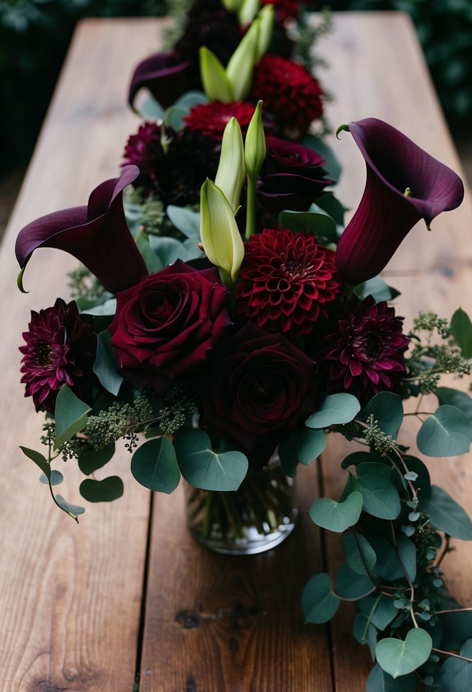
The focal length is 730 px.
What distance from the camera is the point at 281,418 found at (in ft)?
1.84

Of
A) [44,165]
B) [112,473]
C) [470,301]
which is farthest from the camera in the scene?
[44,165]

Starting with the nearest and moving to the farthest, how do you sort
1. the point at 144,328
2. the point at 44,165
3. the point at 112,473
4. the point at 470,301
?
the point at 144,328 → the point at 112,473 → the point at 470,301 → the point at 44,165

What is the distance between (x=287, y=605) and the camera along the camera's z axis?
72cm

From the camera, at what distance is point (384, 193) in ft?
1.79

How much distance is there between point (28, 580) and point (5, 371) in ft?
1.01

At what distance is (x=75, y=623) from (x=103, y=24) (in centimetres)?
138

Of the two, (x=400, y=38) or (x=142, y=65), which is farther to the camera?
(x=400, y=38)

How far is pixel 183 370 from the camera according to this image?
54 cm

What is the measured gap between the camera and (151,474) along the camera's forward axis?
0.58 m

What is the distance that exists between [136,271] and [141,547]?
317mm

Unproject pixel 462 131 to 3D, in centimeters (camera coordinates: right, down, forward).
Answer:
(84, -80, 271)

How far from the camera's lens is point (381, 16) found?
5.43ft

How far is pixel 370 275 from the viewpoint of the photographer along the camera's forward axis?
24.3 inches

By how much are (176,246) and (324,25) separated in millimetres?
743

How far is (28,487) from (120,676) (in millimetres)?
250

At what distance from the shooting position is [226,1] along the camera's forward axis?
1.14m

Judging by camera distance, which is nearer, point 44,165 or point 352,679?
point 352,679

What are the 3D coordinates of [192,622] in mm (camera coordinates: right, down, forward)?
(-43, 273, 714)

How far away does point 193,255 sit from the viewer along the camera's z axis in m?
0.68

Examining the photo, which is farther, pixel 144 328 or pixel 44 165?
pixel 44 165

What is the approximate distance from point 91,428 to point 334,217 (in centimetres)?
33

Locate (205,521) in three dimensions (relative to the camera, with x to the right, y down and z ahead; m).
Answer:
(-0.03, 0.18, 0.75)
